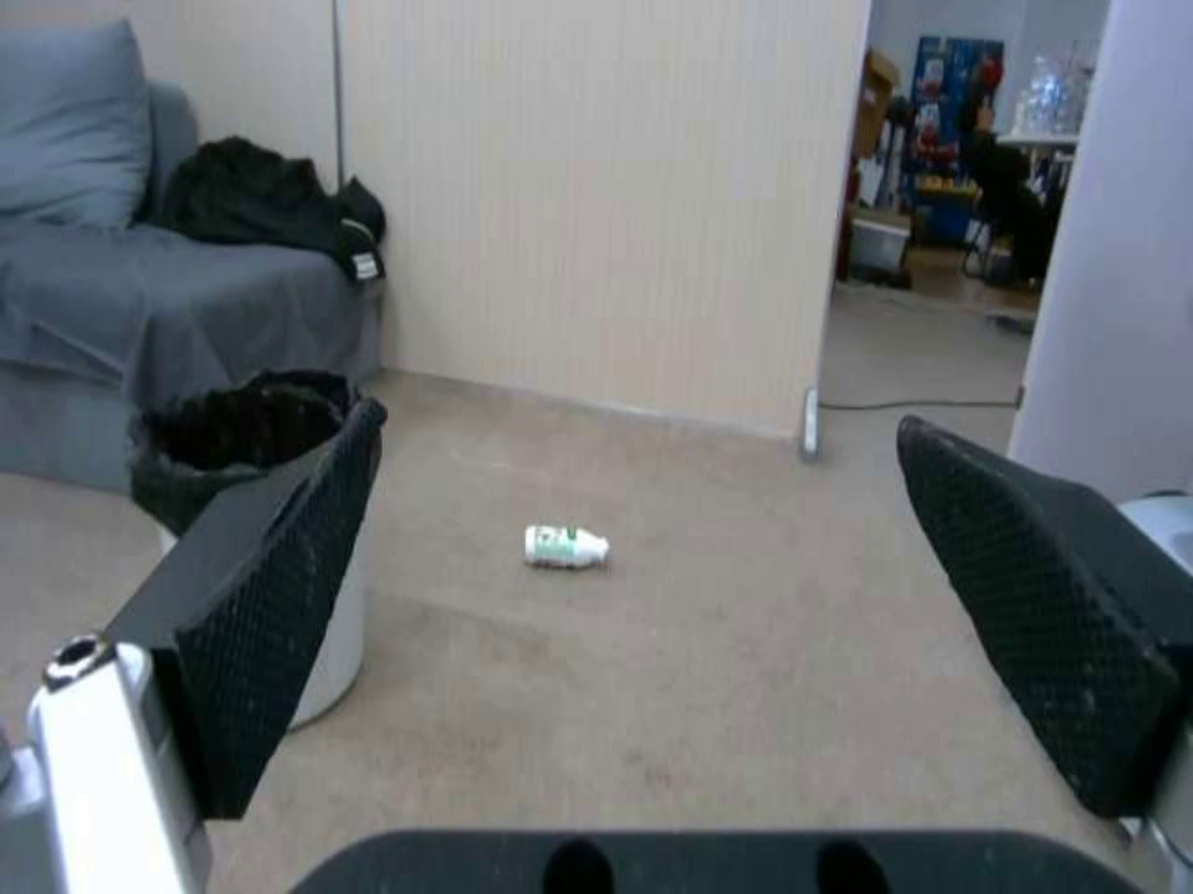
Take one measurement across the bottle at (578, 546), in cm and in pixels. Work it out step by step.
True size ≈ 13.8 cm
Edges: (524, 545), (609, 548)
Size in pixels = √((609 − 524)² + (548 − 545)²) = 85 px
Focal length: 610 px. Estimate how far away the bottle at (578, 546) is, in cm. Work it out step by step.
Depth = focal length × true size / size in pixels = 610 × 13.8 / 85 = 99.0 cm
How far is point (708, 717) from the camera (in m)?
0.761
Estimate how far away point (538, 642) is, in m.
0.847
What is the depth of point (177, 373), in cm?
99.3
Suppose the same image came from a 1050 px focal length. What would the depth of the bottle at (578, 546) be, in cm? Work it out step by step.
Depth = focal length × true size / size in pixels = 1050 × 13.8 / 85 = 170.5 cm
